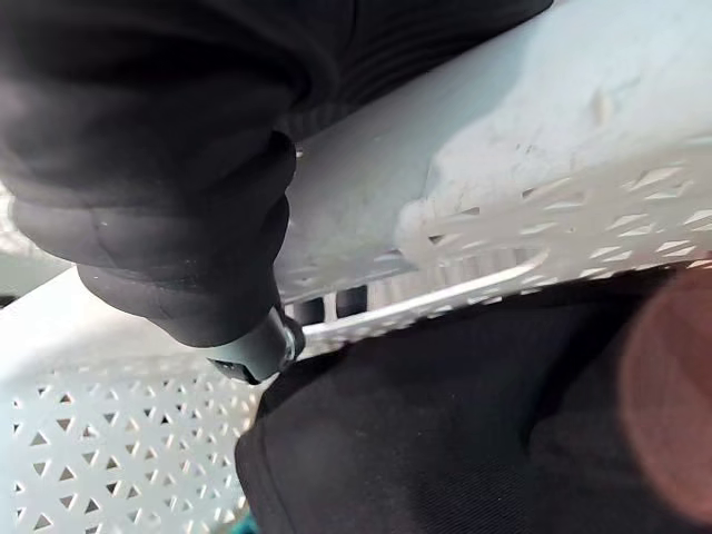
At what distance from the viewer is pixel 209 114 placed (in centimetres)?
4.4

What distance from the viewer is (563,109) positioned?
0.220 ft

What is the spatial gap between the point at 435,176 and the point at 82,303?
10.8cm

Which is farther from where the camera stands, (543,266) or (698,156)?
(543,266)

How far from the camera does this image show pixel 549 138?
6.9cm

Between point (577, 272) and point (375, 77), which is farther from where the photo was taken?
point (577, 272)

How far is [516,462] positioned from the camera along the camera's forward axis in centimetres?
14.7

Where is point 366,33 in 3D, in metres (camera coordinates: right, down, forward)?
(0.004, -0.045, 0.061)

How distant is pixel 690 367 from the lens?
150mm

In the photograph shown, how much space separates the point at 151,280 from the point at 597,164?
0.302 feet

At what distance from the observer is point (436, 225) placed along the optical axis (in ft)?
0.27

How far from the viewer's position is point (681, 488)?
0.426ft

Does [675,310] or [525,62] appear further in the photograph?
[675,310]

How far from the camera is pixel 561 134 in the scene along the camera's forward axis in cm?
6.9

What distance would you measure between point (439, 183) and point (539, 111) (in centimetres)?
2.3

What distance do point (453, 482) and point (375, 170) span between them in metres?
0.14

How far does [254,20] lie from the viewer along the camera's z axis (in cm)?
3.9

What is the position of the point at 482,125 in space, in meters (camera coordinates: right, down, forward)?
(0.029, -0.033, 0.071)

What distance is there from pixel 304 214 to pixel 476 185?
4.1cm

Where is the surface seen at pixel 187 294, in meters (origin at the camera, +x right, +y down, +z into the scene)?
(-0.030, 0.002, 0.064)

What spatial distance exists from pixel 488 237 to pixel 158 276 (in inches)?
3.25
